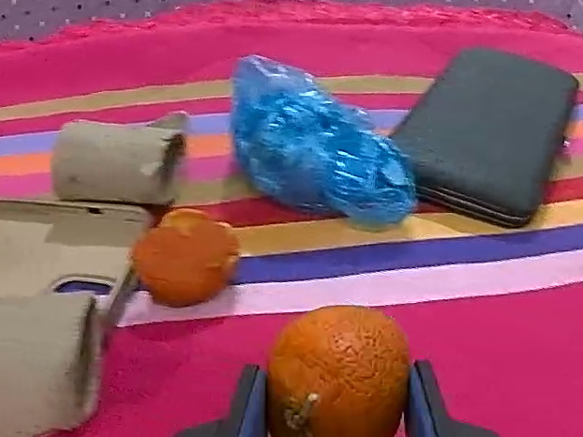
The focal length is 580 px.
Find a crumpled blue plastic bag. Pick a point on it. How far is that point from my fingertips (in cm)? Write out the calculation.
Where the fingertips would meet: pixel (333, 391), depth ~ 13.1 cm
Crumpled blue plastic bag: pixel (317, 150), depth ~ 23.6 cm
Ahead = object depth - fingertip depth = 23.6 - 13.1 = 10.5 cm
Right of the fingertips ~ -0.7 cm
Down from the fingertips ~ -7.1 cm
Total distance = sqrt(ahead**2 + right**2 + down**2) = sqrt(10.5**2 + (-0.7)**2 + (-7.1)**2) = 12.7 cm
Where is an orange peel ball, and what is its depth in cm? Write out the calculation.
Pixel: (337, 399)
Edge pixels: (267, 389), (407, 389)
Size in the image = 407 - 267 = 140 px
Actual size ~ 2.8 cm
Depth = focal length * actual size / size in the image = 580 * 2.8 / 140 = 11.6 cm
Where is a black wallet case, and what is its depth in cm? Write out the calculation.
Pixel: (490, 136)
Edge pixels: (415, 106), (558, 160)
Size in the image = sqrt((558 - 415)**2 + (160 - 106)**2) = 153 px
Actual size ~ 7.8 cm
Depth = focal length * actual size / size in the image = 580 * 7.8 / 153 = 29.6 cm
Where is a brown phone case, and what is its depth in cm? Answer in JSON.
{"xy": [26, 253], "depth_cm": 23.1}
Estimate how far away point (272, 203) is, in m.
0.261
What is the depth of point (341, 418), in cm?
10.7
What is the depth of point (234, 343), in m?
0.200
